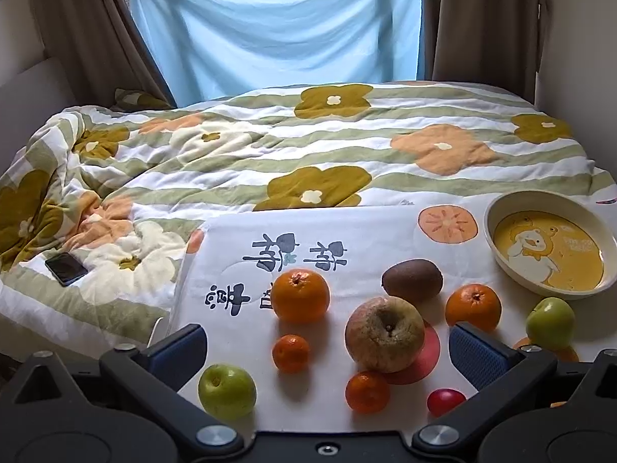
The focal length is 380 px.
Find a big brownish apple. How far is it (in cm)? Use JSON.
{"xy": [384, 333], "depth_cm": 31.6}
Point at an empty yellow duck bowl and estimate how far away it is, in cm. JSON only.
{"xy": [611, 240], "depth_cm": 40.6}
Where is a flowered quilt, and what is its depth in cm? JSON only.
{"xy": [334, 153], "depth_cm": 102.1}
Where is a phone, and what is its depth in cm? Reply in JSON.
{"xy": [66, 268], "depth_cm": 76.5}
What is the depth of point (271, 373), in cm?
35.7
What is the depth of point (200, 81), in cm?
162.4
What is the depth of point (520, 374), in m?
0.082
